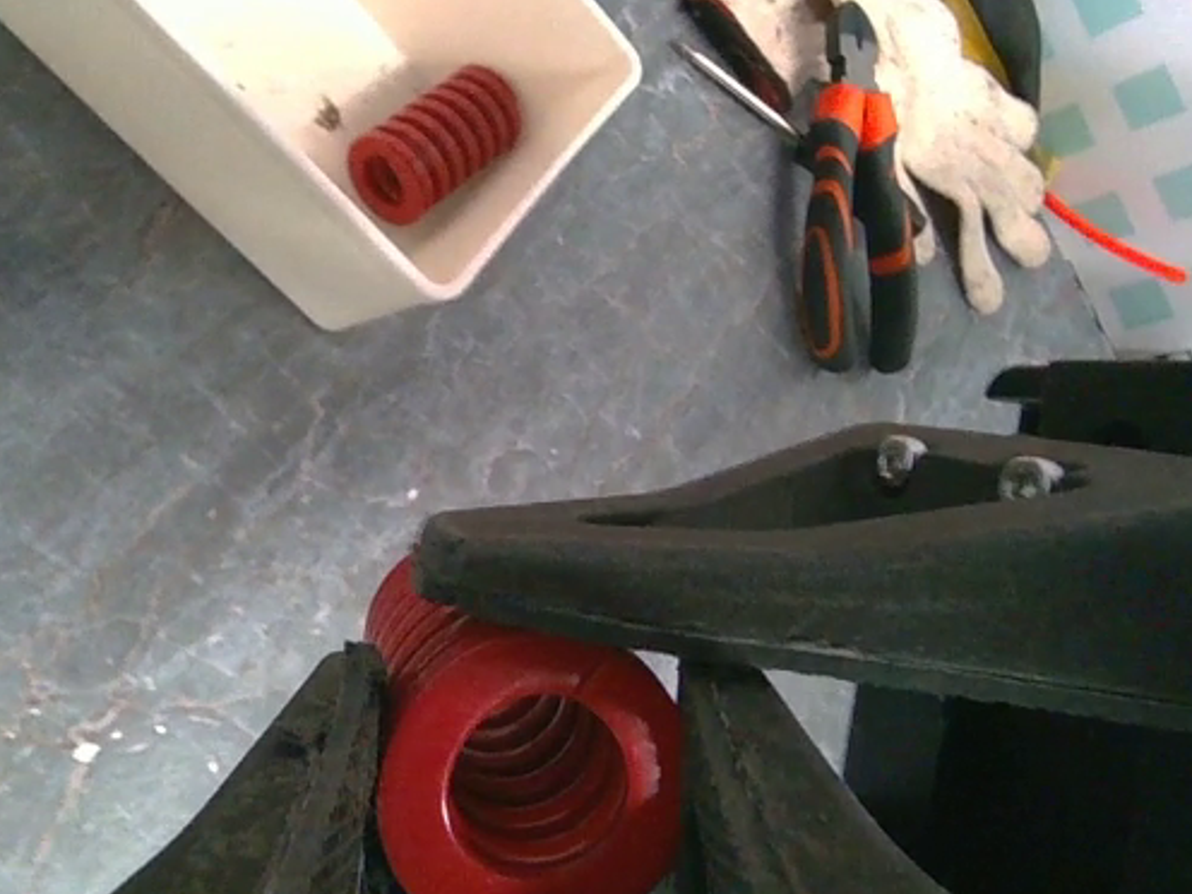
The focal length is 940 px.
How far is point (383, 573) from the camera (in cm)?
27.6
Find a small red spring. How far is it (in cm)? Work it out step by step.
Location: (460, 126)
Opposite edges: (408, 103), (463, 182)
Size in the image = √((463 − 408)² + (182 − 103)²) = 96 px
Real size ≈ 2.8 cm
Depth = focal length × real size ÷ size in the image = 940 × 2.8 ÷ 96 = 27.4 cm
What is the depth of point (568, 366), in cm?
32.7
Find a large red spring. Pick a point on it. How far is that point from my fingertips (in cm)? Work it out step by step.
Where the fingertips would meet: pixel (553, 741), depth ≈ 9.5 cm
Large red spring: pixel (527, 791), depth ≈ 9.2 cm
Ahead = object depth − fingertip depth = 9.2 − 9.5 = -0.3 cm
Right of the fingertips ≈ -0.3 cm
Down from the fingertips ≈ 0.4 cm
Distance = √(ahead² + right² + down²) = √((-0.3)² + (-0.3)² + 0.4²) = 0.6 cm
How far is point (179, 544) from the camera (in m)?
0.247
